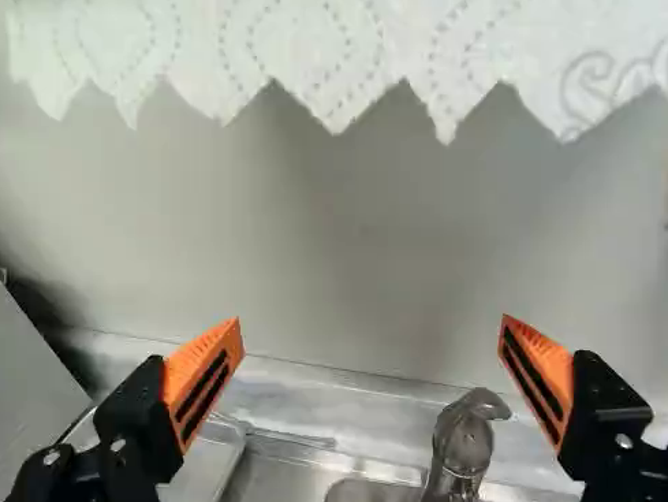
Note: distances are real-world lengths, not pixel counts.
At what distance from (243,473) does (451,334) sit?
0.311 meters

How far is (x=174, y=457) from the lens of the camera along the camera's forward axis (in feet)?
0.419

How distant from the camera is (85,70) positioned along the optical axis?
7.5cm

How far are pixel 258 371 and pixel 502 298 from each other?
31.2 cm

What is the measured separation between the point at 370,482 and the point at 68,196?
0.469 m

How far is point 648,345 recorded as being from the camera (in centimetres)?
28.8

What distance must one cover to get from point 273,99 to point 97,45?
20.4 centimetres

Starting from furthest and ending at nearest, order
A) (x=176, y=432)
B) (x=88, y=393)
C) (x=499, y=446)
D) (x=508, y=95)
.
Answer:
1. (x=88, y=393)
2. (x=499, y=446)
3. (x=508, y=95)
4. (x=176, y=432)

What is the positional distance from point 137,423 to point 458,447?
232mm

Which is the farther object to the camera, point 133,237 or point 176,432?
point 133,237

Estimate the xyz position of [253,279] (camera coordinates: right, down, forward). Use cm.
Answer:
(-8.8, 3.2, 37.5)

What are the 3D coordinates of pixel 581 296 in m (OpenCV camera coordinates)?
(0.228, 0.042, 0.279)

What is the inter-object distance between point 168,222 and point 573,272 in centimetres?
39.7

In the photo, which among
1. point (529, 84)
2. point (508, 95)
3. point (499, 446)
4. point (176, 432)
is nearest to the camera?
point (529, 84)

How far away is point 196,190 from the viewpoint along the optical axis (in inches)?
12.99

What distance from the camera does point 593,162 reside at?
22.1 cm

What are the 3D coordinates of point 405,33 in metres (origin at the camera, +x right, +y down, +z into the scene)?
(0.013, -0.039, 0.057)

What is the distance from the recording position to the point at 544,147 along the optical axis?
22.5cm

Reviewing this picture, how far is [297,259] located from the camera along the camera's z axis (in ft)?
1.124

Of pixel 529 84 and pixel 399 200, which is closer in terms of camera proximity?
pixel 529 84

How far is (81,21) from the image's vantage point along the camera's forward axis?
7.4cm

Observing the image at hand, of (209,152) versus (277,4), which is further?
(209,152)

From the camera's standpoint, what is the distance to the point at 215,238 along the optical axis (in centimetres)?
35.6
